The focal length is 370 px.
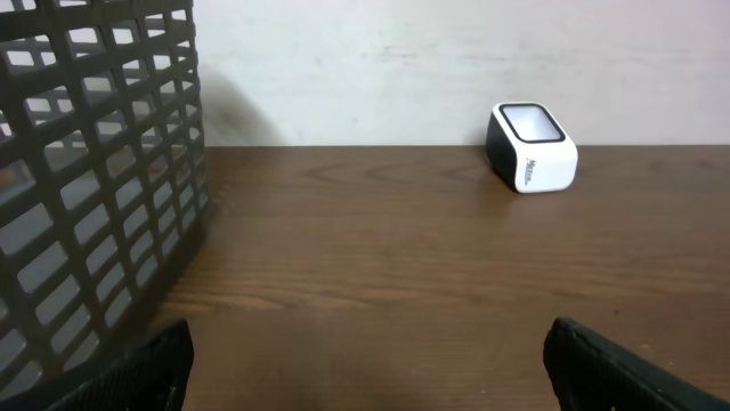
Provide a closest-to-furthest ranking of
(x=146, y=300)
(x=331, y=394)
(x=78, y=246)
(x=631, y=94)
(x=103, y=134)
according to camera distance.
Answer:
(x=78, y=246)
(x=103, y=134)
(x=331, y=394)
(x=146, y=300)
(x=631, y=94)

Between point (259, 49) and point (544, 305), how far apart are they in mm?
497

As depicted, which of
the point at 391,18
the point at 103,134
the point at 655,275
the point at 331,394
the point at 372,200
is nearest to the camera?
the point at 103,134

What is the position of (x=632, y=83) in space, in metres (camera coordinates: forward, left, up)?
(0.590, -0.424, 0.197)

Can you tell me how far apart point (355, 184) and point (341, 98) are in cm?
15.9

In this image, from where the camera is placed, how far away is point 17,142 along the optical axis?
16.1cm

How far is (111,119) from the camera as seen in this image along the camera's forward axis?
9.09 inches

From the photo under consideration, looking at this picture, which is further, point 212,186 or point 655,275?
point 212,186

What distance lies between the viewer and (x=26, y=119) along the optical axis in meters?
0.164

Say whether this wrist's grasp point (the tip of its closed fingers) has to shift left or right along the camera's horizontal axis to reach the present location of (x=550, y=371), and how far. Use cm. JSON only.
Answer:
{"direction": "right", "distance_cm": 4.7}

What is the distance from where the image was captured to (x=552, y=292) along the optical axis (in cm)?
34.0

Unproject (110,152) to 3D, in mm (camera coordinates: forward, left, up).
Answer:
(217, 153, 32)

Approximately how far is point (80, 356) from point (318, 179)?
0.344 metres

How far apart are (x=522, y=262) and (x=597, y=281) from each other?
68 mm

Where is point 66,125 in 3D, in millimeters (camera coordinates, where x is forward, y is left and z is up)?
(186, 153, 41)

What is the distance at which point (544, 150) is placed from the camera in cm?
46.7

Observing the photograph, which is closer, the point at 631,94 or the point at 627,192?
the point at 627,192

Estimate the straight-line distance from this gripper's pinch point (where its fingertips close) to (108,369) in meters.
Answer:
0.055

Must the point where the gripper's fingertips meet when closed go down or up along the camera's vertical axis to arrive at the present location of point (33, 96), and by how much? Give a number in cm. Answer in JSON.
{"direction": "up", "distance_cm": 8.4}

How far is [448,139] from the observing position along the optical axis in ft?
2.053

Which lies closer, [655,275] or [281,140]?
[655,275]

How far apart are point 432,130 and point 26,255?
54.0 cm

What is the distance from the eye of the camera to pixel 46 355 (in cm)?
18.9

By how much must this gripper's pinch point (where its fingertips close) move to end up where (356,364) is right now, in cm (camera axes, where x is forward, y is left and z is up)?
(18.1, 0.8, -8.4)

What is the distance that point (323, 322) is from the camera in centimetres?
30.9

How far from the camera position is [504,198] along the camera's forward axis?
0.485 meters

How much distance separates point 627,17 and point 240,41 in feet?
1.867
